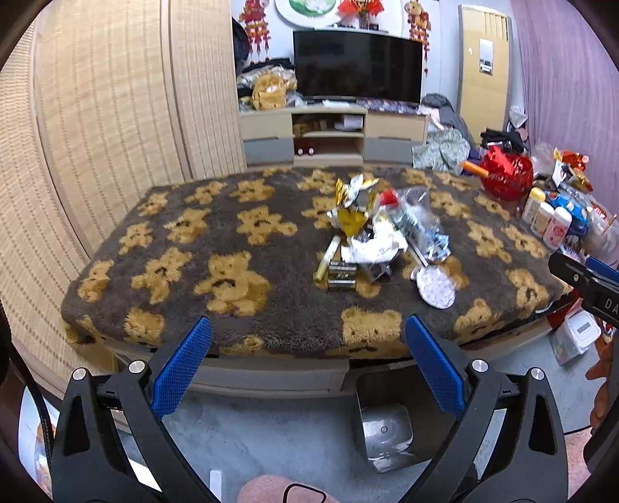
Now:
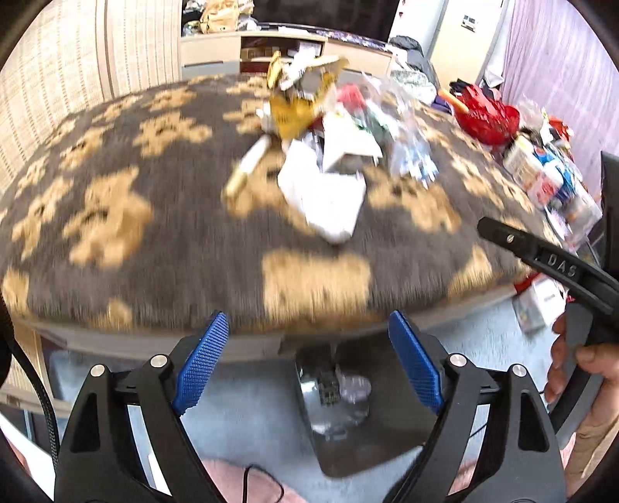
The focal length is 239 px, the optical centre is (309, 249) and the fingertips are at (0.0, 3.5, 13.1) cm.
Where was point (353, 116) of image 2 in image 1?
[390, 215]
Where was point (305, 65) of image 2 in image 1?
[358, 188]
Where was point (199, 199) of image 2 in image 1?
[300, 279]
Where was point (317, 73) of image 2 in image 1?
[366, 193]
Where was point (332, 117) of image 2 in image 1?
[378, 217]
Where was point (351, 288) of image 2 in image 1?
[390, 327]
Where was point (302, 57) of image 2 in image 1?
[356, 183]
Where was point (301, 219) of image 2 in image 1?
[361, 289]
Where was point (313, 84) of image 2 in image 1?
[364, 200]
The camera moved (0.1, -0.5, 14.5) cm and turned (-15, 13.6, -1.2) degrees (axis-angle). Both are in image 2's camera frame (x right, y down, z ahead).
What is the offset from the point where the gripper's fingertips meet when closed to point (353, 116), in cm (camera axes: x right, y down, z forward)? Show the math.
Same point in image 1: (390, 215)
Lens distortion: too large to triangulate
Estimated depth: about 24.4 cm
Right of the camera: about 5.0 cm
Down from the camera: about -15.5 cm
Offset = (right, down, depth) - fingertips = (5.0, -15.5, 24.4) - (0.0, 3.5, 13.1) = (5.0, -19.0, 11.3) cm
If I closed now, would that point be between the fingertips? no
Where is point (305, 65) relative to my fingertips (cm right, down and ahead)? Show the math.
Same point in image 1: (358, 188)
Lens distortion: too large to triangulate
Estimated depth: about 17.5 cm
Right of the camera: about -0.5 cm
Down from the camera: about -17.3 cm
Offset = (right, down, depth) - fingertips = (-0.5, -17.3, 17.5) - (0.0, 3.5, 13.1) = (-0.5, -20.8, 4.4) cm
If I closed now, would that point be between the fingertips? no
